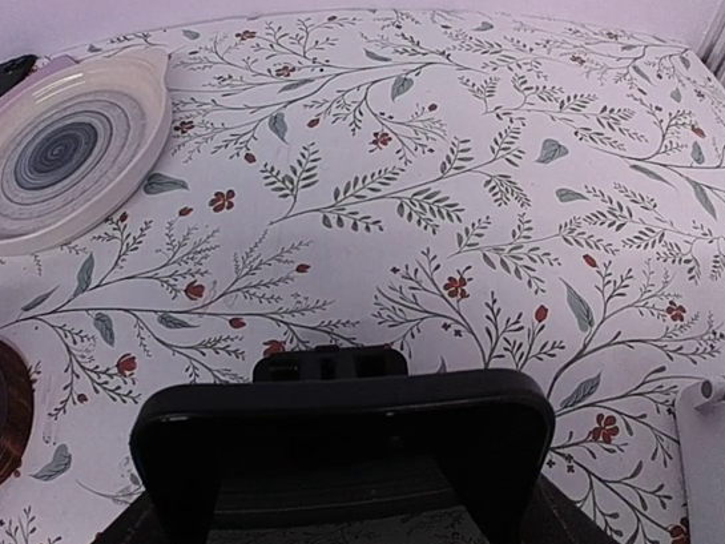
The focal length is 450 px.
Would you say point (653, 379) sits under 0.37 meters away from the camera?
yes
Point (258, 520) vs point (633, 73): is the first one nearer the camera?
yes
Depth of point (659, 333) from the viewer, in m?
0.217
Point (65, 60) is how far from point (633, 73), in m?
0.544
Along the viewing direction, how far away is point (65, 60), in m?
0.340
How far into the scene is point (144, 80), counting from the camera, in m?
0.297
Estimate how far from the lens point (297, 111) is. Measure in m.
0.298
